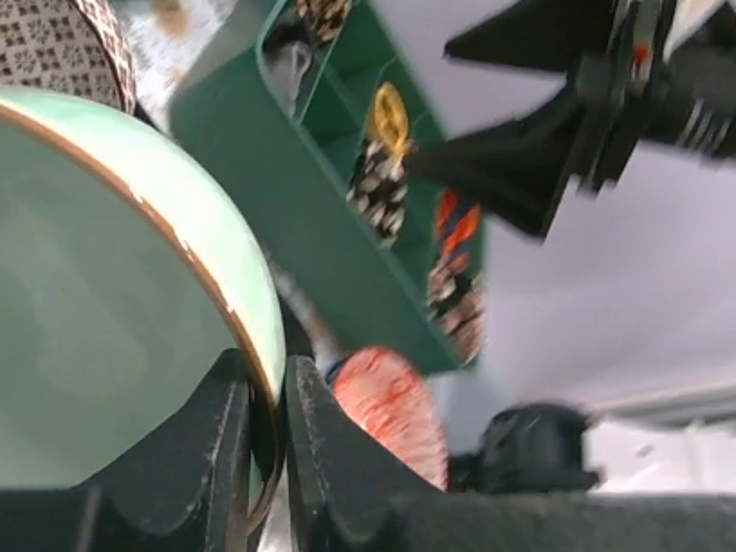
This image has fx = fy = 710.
At what distance from the camera does the spot at pixel (331, 17) appear? I need it in millimeters. Just the number.

574

At what distance from the camera does the spot at pixel (147, 403) appear? I need it in millimeters. Just the number.

181

At what distance from the camera does the spot at pixel (350, 432) appear? I need it in millimeters. Just the number.

100

At what distance from the camera does the spot at pixel (679, 73) appear? I need it in millimeters. Just the number.

306

At what distance from the camera does the spot at pixel (735, 11) appear? I need it in millimeters. Just the number.

310

At what distance from the camera does the spot at pixel (520, 341) appear? I need it in millimeters. Just the number.

854

Between the spot at pixel (85, 193) and the spot at pixel (331, 17), how far is it? I need it in millimeters. Just the number.

465

